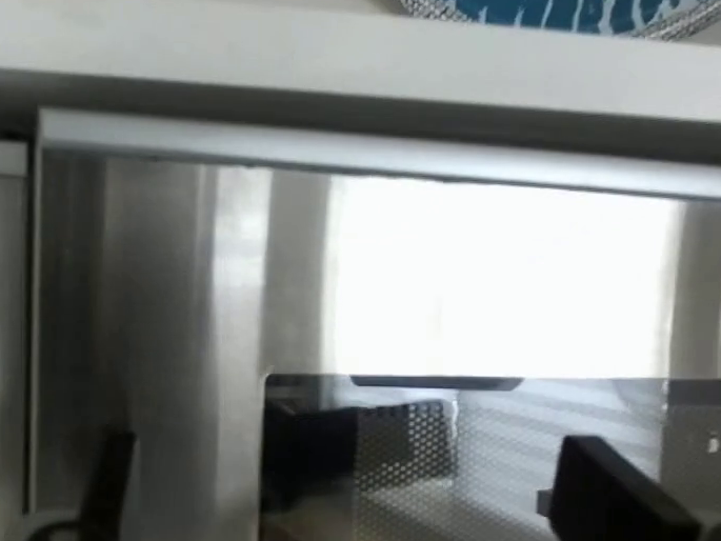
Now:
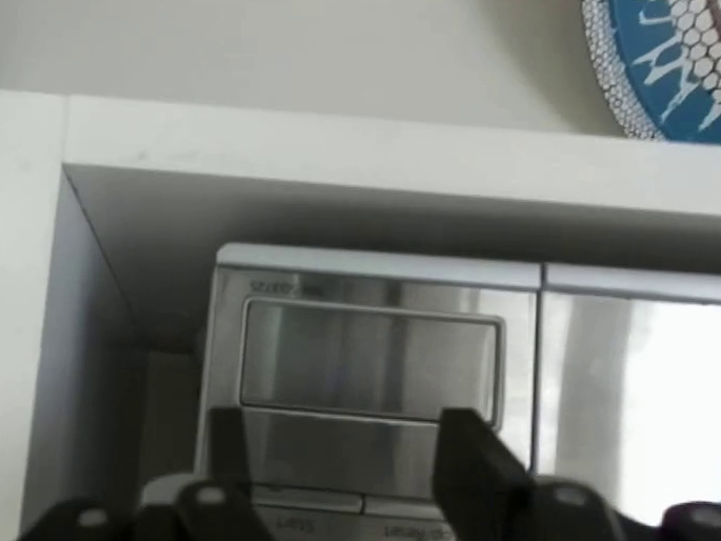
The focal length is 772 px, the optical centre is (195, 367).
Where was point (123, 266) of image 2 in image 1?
out of view
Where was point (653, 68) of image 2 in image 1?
out of view
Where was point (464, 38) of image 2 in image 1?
out of view
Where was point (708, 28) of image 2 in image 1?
out of view
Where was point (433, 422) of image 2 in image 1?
out of view
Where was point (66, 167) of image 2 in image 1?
out of view
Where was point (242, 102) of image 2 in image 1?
out of view
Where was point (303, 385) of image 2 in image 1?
out of view
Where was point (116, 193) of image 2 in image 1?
out of view
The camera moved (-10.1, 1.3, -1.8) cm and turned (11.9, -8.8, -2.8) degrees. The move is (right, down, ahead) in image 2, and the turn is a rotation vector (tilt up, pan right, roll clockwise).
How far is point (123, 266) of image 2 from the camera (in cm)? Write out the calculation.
In image 1: out of view, so can't triangulate
Depth ≈ 31.0 cm
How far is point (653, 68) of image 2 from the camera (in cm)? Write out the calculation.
In image 1: out of view, so can't triangulate
Depth ≈ 55.2 cm
